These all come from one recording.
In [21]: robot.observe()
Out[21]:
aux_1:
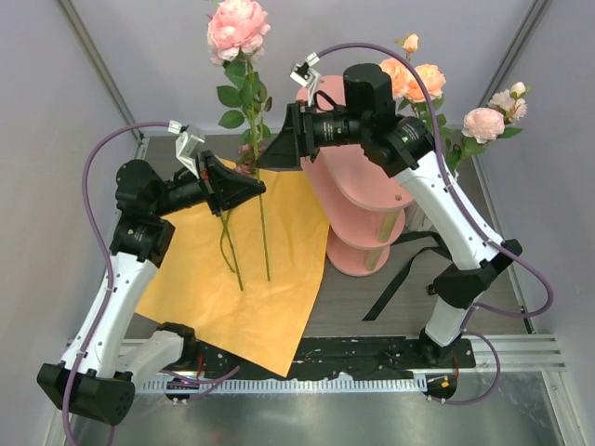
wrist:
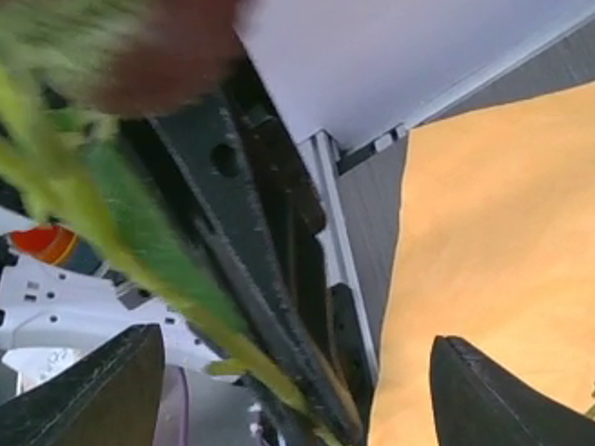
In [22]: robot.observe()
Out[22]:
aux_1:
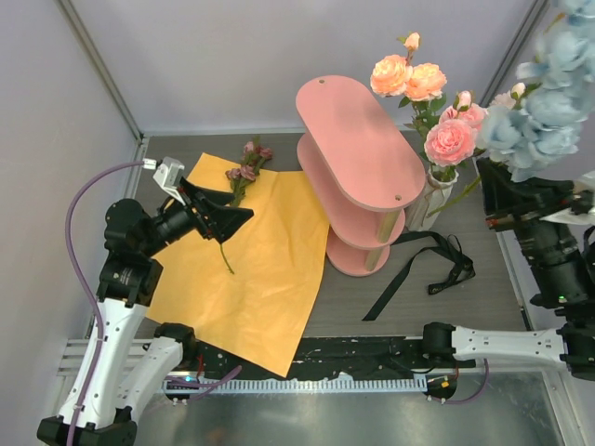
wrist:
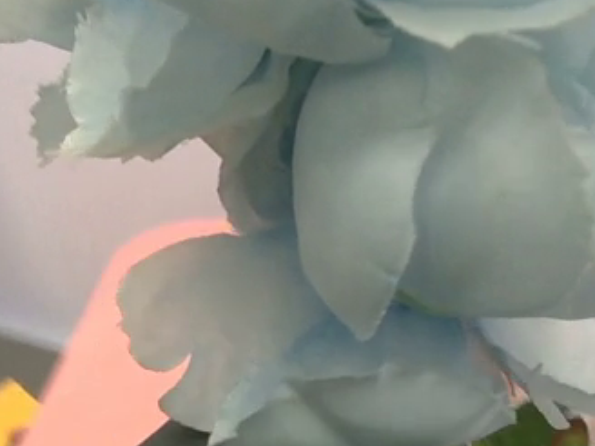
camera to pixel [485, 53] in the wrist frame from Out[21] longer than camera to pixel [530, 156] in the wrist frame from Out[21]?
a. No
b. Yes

b.

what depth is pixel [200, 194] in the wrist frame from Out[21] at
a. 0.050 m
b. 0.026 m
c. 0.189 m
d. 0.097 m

c.

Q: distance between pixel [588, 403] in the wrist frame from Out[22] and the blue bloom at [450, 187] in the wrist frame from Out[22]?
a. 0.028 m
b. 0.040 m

b.

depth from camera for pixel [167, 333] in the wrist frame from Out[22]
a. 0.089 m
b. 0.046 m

a.

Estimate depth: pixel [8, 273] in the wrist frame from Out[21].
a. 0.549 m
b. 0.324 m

a.

